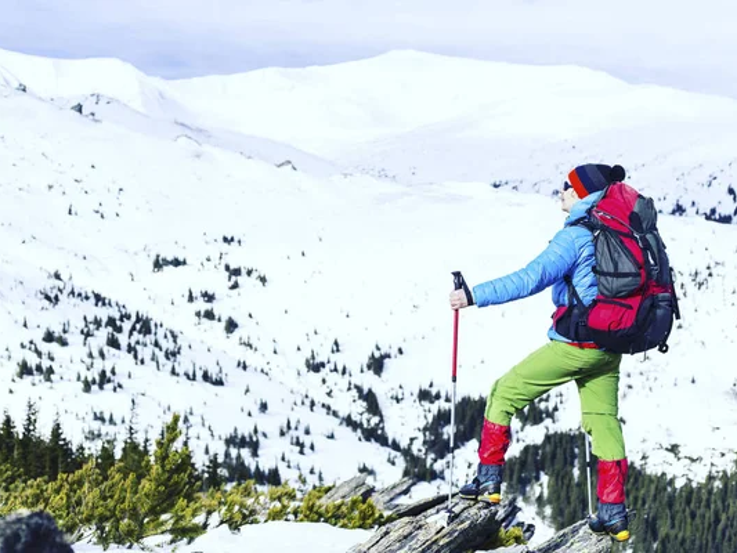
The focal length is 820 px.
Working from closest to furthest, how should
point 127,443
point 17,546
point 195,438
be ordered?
point 17,546 → point 127,443 → point 195,438

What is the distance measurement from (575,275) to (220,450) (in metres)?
68.4

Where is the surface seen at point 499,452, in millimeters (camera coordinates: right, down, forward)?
(1416, 1901, 8902)

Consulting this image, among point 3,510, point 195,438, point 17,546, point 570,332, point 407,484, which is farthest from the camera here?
point 195,438

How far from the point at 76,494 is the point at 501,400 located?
734cm

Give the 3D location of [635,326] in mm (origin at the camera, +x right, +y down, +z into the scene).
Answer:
(2489, 471, 7710)

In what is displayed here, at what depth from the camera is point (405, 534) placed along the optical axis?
30.3ft

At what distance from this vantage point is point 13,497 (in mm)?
13939

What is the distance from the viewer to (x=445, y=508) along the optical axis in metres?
9.60

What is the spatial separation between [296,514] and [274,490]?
1.31m

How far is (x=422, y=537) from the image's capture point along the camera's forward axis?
9.15m

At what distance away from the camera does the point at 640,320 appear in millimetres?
7707

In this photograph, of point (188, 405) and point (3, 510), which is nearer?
point (3, 510)

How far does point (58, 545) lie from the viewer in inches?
169

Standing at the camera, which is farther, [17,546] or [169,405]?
[169,405]

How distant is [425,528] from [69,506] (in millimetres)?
6288

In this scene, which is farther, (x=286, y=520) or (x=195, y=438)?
(x=195, y=438)

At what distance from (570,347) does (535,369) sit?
0.47 meters

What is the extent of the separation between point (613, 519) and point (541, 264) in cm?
304

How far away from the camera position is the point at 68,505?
12.7m

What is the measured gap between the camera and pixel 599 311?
7716 millimetres

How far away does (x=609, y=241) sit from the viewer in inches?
305

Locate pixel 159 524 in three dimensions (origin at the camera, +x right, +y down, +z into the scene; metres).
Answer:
(-2.91, 3.46, 11.47)
